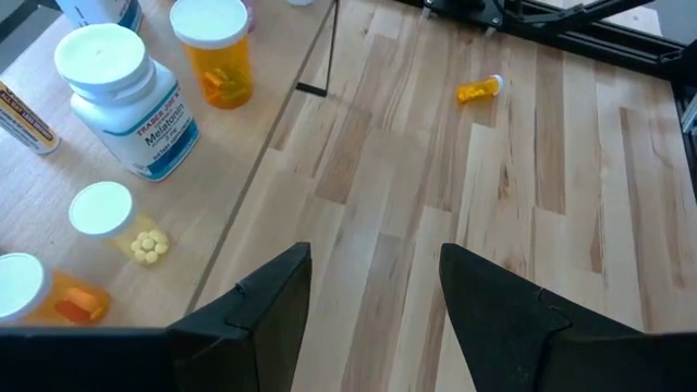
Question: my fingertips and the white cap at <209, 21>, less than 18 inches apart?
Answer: Yep

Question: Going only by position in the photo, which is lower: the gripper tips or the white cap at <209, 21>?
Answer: The gripper tips

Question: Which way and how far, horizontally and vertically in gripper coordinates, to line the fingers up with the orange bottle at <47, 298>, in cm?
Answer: Left by 13.9 centimetres; down by 3.5 centimetres

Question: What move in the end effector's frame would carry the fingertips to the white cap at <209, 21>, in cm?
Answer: Left by 9.7 centimetres; up by 8.5 centimetres; forward by 14.1 centimetres

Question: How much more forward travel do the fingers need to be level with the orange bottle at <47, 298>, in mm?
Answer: 28 millimetres

